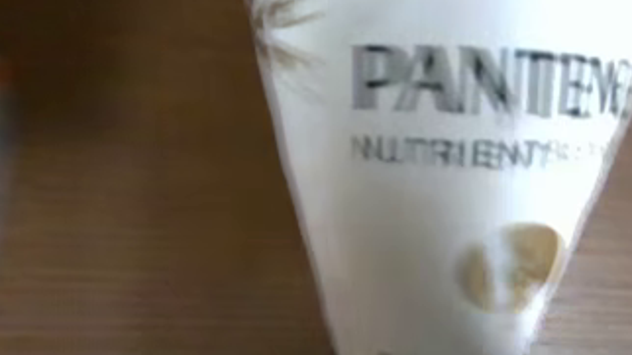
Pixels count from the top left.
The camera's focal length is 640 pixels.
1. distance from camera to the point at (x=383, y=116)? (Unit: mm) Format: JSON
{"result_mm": 62}
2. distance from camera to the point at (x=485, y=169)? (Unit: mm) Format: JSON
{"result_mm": 60}
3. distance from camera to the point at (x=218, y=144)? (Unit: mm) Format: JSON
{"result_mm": 109}
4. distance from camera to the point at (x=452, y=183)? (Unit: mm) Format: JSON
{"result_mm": 60}
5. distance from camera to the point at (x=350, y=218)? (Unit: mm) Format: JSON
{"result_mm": 65}
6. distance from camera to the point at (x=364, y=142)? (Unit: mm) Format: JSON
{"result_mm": 63}
